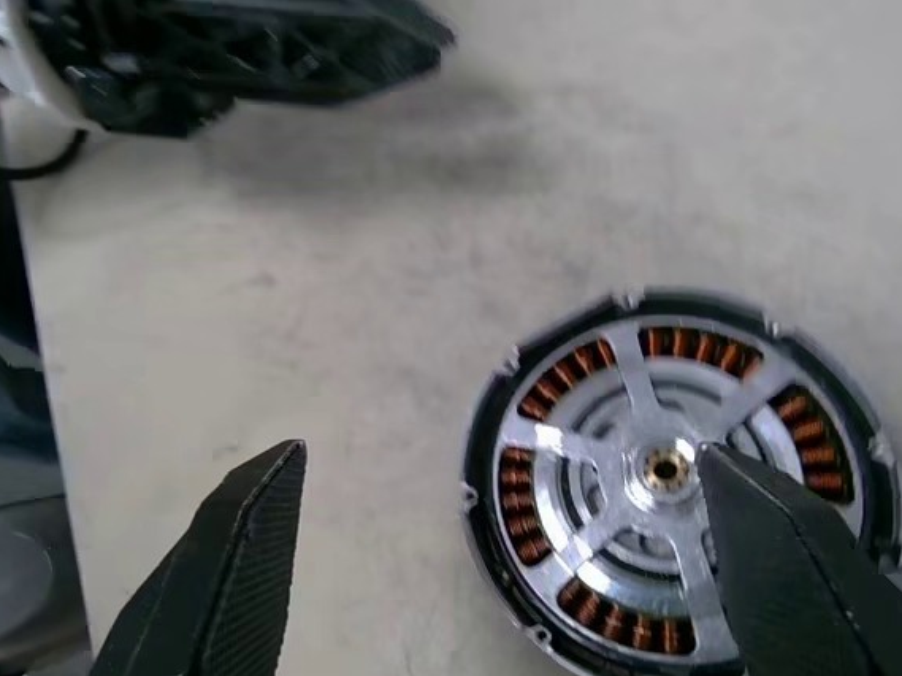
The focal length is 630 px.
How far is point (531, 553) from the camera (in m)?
0.144
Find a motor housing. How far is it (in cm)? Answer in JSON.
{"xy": [680, 341], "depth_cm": 14.7}
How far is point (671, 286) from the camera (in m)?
0.172
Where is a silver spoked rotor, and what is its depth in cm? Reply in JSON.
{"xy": [631, 384], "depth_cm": 14.6}
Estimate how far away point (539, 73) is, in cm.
21.7
